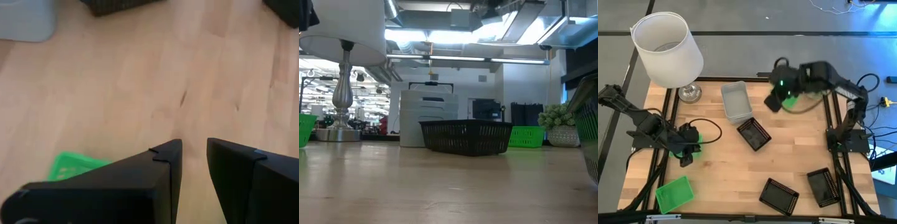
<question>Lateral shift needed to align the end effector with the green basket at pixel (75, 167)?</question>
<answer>12.2cm to the left.</answer>
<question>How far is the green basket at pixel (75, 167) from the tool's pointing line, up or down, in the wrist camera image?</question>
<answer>7.9cm down.</answer>
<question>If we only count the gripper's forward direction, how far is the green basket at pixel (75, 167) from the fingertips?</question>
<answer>Approximately 9.7cm.</answer>
